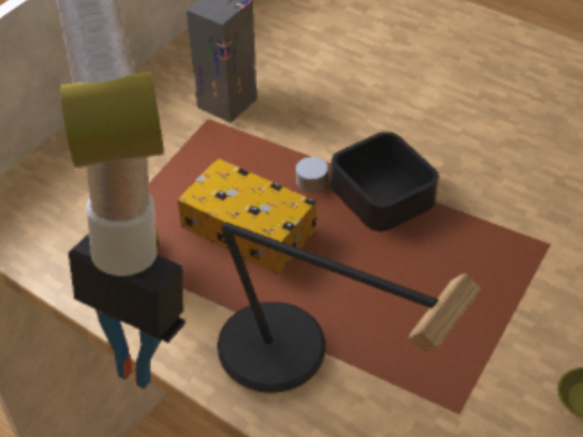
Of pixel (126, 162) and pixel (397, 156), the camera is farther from pixel (397, 156).
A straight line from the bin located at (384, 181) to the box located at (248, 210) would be 0.8 feet long.
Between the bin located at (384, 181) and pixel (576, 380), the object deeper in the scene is the bin located at (384, 181).
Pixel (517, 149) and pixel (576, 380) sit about 1.4 feet from each other.
